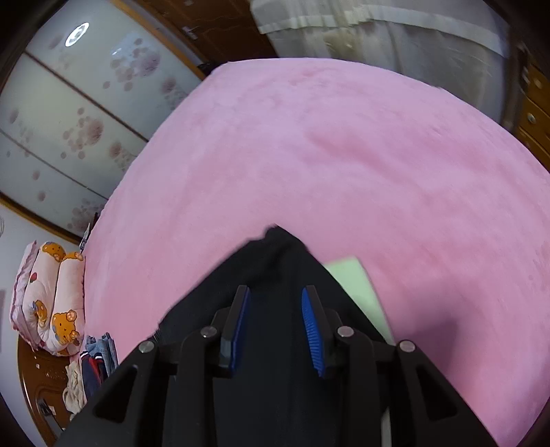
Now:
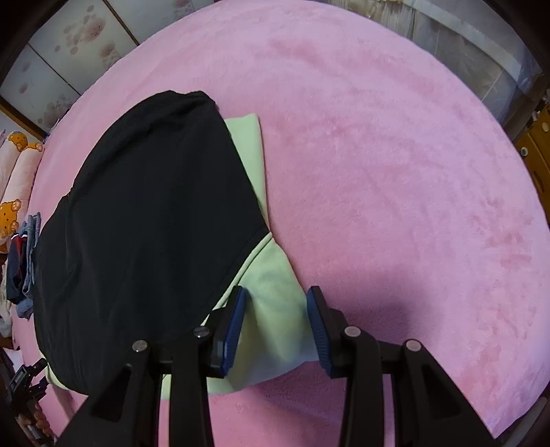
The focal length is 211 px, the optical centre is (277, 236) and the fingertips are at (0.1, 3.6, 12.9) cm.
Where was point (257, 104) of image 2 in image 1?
[350, 241]
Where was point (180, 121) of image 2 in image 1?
[276, 272]
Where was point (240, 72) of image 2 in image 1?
[302, 189]
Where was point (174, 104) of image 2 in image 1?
[263, 257]
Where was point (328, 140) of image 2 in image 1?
[427, 273]
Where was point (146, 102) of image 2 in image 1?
[231, 261]
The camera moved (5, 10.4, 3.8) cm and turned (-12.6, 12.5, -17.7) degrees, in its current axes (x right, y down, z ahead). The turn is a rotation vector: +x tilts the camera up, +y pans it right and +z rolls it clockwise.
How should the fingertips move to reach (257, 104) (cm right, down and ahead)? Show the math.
In image 1: (350, 241)
Lens distortion: too large to triangulate
Depth ≈ 17.7 cm
Right of the camera ≈ -1.9 cm
Down from the camera ≈ -12.9 cm
Offset = (right, down, depth) − fingertips = (-1.9, -12.9, 17.7) − (0.1, 3.6, 12.9) = (-2.0, -16.5, 4.8) cm
Would closing now pinch that exact spot? no
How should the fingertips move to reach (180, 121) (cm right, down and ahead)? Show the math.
In image 1: (276, 272)
Lens distortion: too large to triangulate
Depth ≈ 17.8 cm
Right of the camera ≈ -10.0 cm
Down from the camera ≈ -11.9 cm
Offset = (right, down, depth) − fingertips = (-10.0, -11.9, 17.8) − (0.1, 3.6, 12.9) = (-10.1, -15.5, 4.9) cm
Would closing now pinch that exact spot? no
